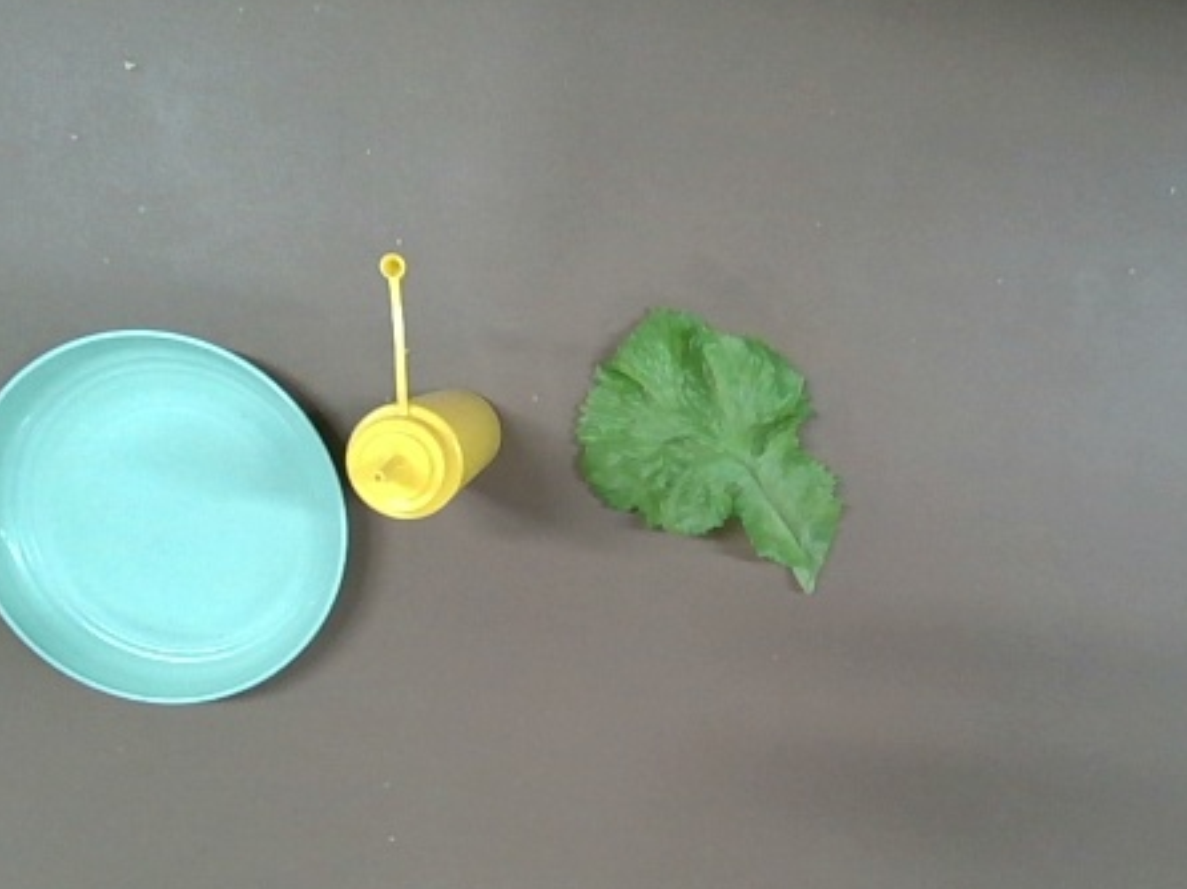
Could you tell me the width of the leaf at 693,416? Best guess: 13.8 centimeters.
